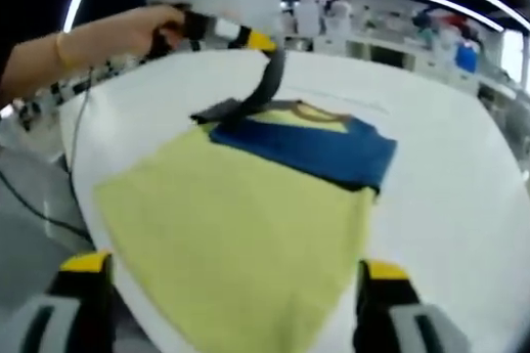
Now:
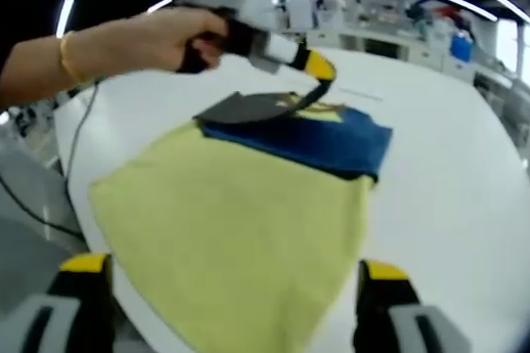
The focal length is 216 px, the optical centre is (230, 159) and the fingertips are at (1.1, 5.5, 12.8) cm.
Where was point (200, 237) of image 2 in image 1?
[204, 242]
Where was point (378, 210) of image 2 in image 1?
[380, 222]
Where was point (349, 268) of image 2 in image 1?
[350, 277]
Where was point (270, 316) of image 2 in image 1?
[272, 319]
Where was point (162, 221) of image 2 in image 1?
[168, 225]
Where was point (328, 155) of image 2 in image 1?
[332, 165]
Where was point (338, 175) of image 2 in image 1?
[341, 186]
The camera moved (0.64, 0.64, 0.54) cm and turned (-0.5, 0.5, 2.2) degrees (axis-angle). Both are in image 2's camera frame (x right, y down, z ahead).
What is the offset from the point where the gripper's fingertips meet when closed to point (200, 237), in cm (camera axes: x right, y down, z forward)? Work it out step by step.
Match in image 1: (204, 242)
Lens distortion: small
Without the rotation = (204, 242) rotated by (0.5, -0.5, -2.2) degrees = (205, 241)
Shift in x = 205 - 200 = 5 px, too small to triangulate
Depth by eye ≈ 20.9 cm
Right of the camera ≈ -3.1 cm
Down from the camera ≈ 8.1 cm
From the fingertips = (right, down, depth) - fingertips = (-3.1, 8.1, 20.9) - (1.1, 5.5, 12.8) = (-4.2, 2.6, 8.1) cm
Between the fingers? no
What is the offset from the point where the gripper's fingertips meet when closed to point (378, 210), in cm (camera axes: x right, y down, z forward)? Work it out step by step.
Match in image 1: (380, 222)
Lens distortion: too large to triangulate
Depth by eye ≈ 18.7 cm
Right of the camera ≈ 15.8 cm
Down from the camera ≈ 5.5 cm
From the fingertips = (right, down, depth) - fingertips = (15.8, 5.5, 18.7) - (1.1, 5.5, 12.8) = (14.7, 0.0, 5.9) cm
Between the fingers? no
